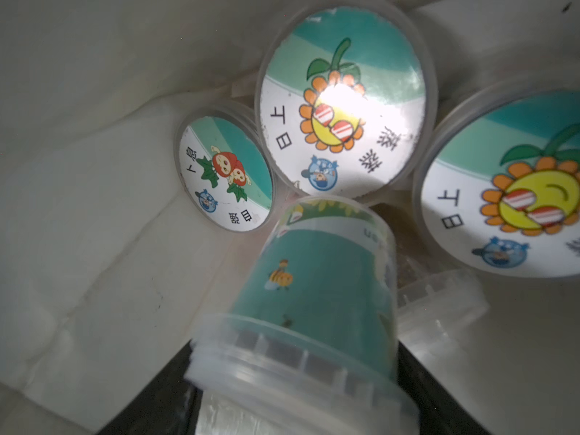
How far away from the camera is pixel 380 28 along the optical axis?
0.296ft

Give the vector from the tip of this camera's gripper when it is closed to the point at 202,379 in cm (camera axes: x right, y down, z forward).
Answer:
(-2.6, -1.1, -3.2)

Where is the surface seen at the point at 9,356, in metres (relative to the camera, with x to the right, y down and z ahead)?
(-0.105, 0.048, 0.095)

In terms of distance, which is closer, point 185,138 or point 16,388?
point 16,388

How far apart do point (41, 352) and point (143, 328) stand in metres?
0.042

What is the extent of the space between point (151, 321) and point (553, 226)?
20.0 cm

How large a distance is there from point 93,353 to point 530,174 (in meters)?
0.204

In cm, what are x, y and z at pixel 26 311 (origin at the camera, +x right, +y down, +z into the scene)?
(-10.2, 3.4, 9.9)

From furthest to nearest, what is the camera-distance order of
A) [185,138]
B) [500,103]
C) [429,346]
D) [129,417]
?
[185,138], [429,346], [500,103], [129,417]

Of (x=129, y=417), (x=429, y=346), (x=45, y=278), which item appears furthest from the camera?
(x=429, y=346)

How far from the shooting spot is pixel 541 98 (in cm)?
7.8

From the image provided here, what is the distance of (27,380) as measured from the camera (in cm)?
10.2

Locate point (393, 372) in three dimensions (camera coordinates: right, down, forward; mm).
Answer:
(31, 43, 72)

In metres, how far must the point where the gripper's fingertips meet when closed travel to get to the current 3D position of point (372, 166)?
0.080

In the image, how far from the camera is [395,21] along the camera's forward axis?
8.8cm

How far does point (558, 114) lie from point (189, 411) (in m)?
0.151

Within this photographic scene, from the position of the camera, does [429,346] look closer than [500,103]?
No

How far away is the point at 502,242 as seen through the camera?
0.104 metres

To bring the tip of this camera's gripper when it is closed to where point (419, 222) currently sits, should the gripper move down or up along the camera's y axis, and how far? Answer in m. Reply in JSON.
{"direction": "up", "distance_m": 0.047}

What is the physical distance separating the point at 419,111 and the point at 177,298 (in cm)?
16.6

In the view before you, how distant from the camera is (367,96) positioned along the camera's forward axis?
0.330 ft

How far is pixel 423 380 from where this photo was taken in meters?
0.071

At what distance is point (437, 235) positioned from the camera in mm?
116

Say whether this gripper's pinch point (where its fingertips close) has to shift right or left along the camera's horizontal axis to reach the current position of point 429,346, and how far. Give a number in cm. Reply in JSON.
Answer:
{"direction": "right", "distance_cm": 7.7}

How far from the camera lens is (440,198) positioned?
0.107 metres

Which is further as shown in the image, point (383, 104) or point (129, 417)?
point (383, 104)
